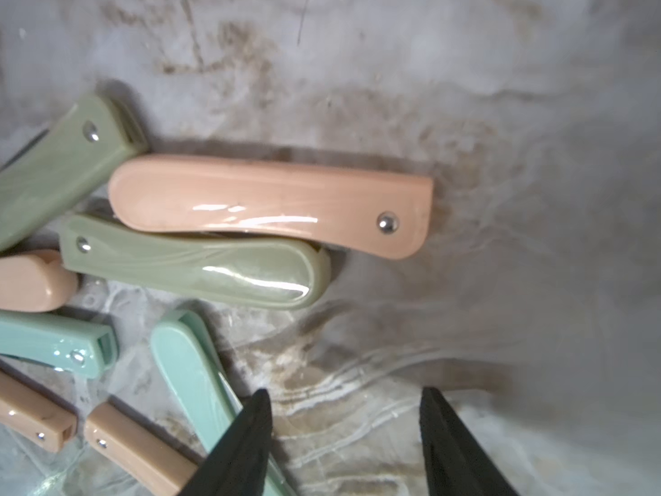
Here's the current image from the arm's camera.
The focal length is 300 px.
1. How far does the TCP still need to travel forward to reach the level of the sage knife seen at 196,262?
about 0.019m
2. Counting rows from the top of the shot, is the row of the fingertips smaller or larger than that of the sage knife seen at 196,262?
larger
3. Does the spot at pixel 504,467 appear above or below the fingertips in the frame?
below
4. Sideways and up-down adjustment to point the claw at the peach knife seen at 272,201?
left: 0.022m / up: 0.057m
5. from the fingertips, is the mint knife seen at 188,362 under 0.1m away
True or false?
true
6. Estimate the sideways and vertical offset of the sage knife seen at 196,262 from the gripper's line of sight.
left: 0.048m / up: 0.036m
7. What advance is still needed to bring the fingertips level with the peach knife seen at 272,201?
about 0.017m
